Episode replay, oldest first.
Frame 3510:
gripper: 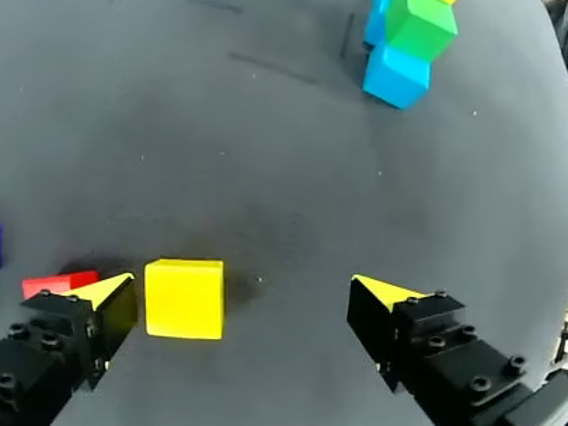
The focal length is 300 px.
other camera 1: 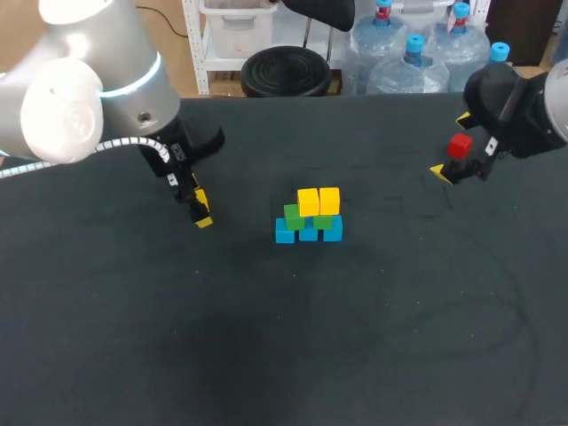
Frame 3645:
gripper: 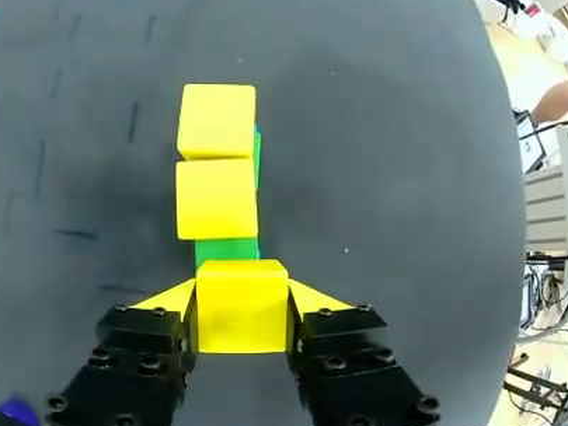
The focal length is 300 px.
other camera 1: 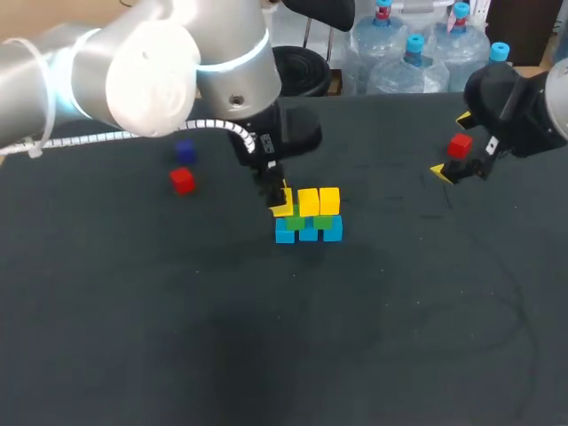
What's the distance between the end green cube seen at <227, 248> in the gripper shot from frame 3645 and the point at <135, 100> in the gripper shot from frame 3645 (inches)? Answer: 5.8 inches
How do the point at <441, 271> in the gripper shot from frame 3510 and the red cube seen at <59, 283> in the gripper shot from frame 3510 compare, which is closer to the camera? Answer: the red cube seen at <59, 283> in the gripper shot from frame 3510
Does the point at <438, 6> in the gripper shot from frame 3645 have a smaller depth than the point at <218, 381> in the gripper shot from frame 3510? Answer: no
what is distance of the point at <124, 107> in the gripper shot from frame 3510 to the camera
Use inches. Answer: 5.4 inches
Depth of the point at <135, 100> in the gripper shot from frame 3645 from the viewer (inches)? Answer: 7.6 inches
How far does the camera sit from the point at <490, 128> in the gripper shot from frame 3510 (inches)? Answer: 7.1 inches
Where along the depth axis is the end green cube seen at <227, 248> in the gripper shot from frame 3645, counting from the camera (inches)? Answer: 5.3 inches
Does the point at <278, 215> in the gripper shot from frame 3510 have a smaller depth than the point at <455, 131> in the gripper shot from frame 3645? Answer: yes
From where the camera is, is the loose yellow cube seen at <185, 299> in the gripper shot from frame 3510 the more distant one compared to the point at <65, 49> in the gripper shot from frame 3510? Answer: no
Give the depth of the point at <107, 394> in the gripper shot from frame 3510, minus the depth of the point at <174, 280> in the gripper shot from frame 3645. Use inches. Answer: -2.6 inches
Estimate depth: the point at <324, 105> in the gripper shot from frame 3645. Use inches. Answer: 8.4 inches
